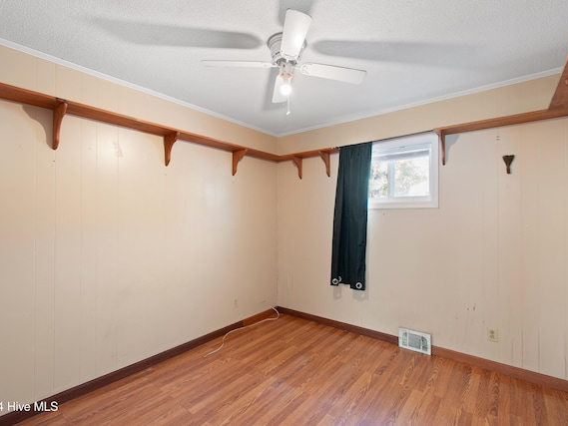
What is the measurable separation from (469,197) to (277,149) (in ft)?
7.83

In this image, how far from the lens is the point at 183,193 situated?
281 cm

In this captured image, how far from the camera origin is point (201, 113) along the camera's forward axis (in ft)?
9.72

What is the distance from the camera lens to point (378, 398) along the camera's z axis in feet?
6.70

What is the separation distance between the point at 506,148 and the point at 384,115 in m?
1.15

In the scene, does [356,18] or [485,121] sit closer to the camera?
[356,18]

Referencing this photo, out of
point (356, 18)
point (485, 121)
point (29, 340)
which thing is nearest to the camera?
point (356, 18)

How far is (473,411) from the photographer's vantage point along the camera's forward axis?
6.18ft

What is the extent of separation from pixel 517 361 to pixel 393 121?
241cm

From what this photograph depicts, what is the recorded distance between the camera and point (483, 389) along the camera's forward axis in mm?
2116

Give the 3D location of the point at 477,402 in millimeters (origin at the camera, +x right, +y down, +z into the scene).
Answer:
(1385, 1357, 1970)

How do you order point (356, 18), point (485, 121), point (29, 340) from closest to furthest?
point (356, 18) → point (29, 340) → point (485, 121)

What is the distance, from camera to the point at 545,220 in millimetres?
2177

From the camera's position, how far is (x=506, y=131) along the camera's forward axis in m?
2.34

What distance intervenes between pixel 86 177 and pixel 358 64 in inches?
89.3

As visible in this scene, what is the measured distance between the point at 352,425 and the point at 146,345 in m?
1.82

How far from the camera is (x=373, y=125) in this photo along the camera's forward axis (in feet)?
10.0

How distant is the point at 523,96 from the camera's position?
226cm

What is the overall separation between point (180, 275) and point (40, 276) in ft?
3.51

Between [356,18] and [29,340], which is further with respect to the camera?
[29,340]

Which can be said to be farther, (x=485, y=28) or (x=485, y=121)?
(x=485, y=121)

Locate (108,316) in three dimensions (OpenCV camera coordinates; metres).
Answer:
(-1.43, 0.84, 2.26)

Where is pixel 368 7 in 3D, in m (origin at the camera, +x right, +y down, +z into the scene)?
(0.46, -1.12, 1.50)
